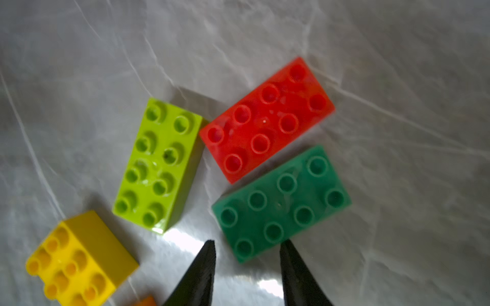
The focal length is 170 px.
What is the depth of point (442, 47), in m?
0.098
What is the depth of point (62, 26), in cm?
11.9
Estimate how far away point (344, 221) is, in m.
0.102
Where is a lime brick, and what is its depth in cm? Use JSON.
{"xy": [159, 164], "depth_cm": 9.3}
